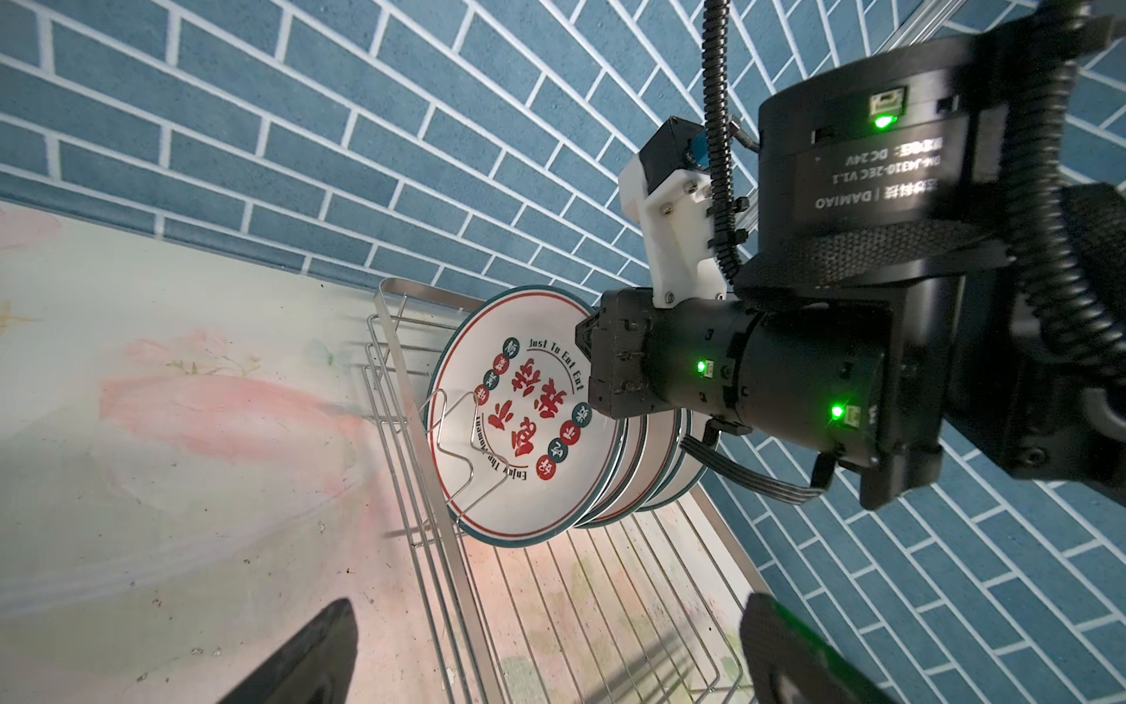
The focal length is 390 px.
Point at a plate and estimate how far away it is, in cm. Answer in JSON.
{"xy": [529, 450], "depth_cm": 33.8}
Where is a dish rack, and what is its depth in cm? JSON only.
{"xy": [600, 614], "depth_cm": 39.1}
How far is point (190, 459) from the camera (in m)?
0.271
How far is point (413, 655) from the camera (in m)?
0.277
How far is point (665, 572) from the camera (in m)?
0.488
